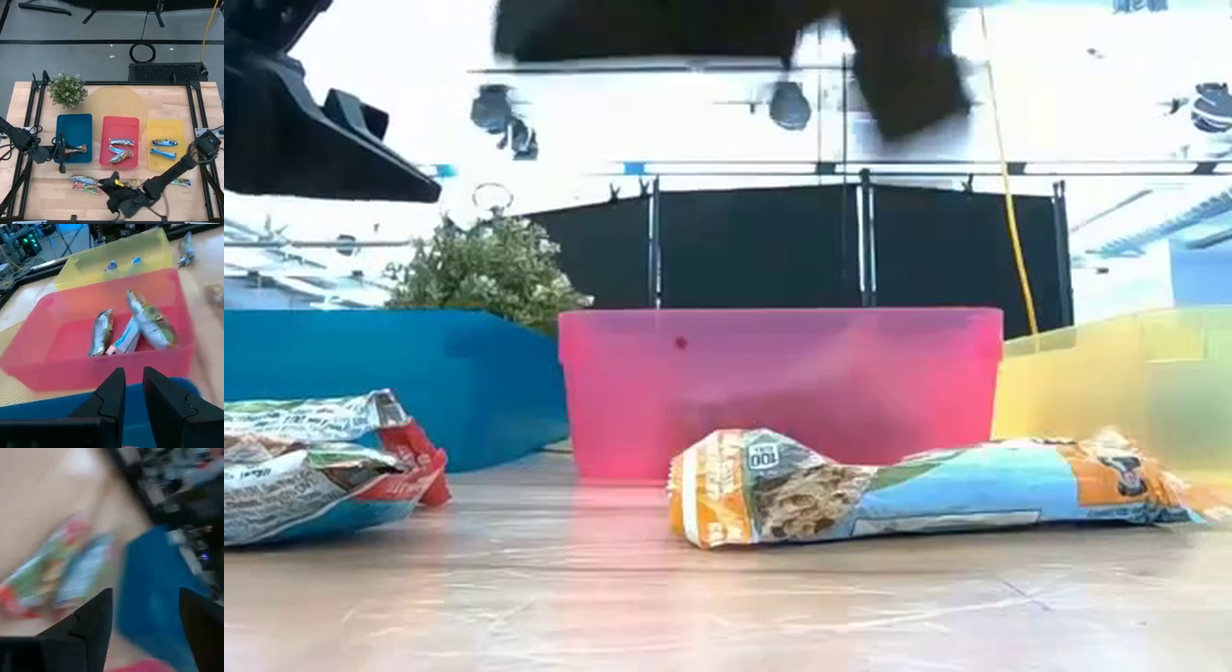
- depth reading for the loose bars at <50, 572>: 17.5 centimeters
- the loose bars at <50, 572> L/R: left
